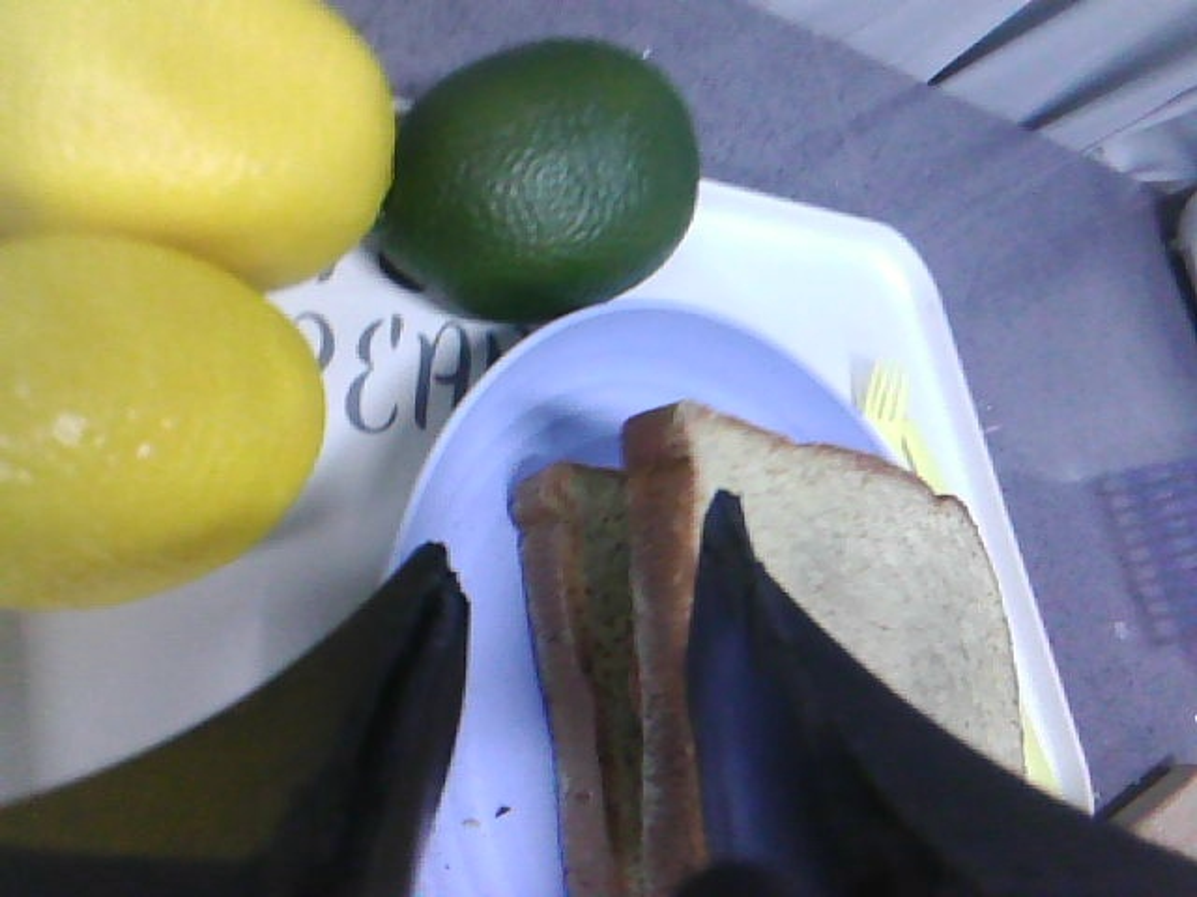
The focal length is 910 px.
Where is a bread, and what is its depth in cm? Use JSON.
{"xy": [571, 514], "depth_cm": 22.2}
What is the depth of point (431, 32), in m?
0.28
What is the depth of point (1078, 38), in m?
0.52
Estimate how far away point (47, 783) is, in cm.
16.1
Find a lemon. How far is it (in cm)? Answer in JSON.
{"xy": [163, 393], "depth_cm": 13.6}
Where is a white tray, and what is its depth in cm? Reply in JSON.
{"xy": [101, 683], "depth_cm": 17.1}
